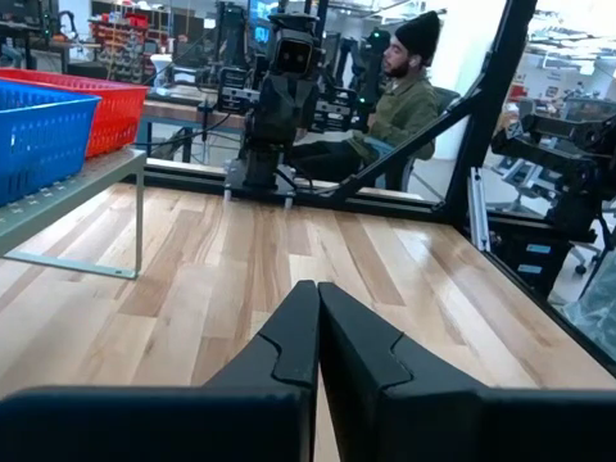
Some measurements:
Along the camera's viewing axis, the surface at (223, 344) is 0.31 meters out.
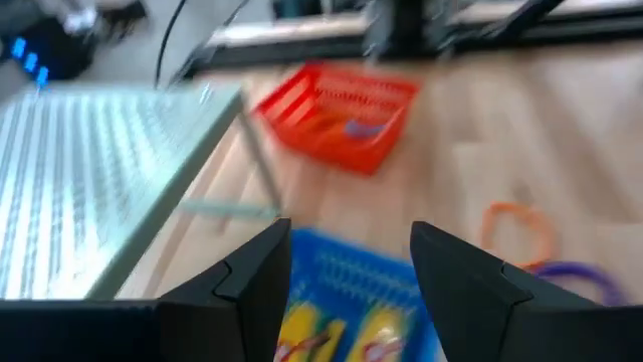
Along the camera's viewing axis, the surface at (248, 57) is 0.56 meters out.
